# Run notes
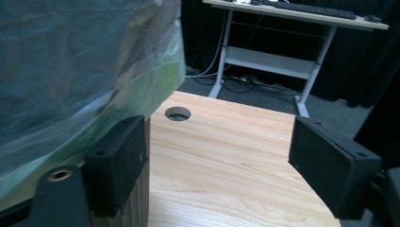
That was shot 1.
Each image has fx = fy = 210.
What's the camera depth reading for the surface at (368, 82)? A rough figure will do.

1.7 metres

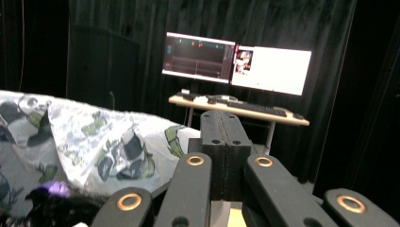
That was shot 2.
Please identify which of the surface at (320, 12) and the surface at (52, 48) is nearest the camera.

the surface at (52, 48)

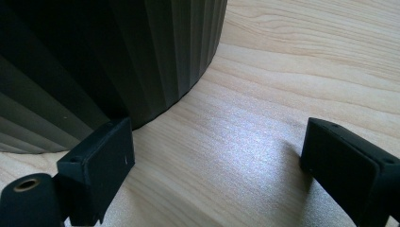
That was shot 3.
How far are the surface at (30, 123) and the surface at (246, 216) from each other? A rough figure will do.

0.1 metres

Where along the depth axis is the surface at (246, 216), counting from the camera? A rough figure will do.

0.1 metres

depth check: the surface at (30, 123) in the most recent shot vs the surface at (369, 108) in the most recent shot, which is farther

the surface at (369, 108) in the most recent shot

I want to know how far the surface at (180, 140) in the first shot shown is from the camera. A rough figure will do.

0.3 metres

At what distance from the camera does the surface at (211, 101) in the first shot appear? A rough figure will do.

0.4 metres

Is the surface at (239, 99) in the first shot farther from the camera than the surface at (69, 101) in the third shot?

yes

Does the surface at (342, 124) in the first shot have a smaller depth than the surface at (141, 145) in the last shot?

no

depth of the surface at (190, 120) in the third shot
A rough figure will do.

0.1 metres

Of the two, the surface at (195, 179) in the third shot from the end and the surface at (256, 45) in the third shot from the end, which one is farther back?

the surface at (256, 45) in the third shot from the end

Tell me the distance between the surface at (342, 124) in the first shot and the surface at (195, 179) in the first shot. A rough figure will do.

1.7 metres

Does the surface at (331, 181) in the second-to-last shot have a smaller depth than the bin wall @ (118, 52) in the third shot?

no

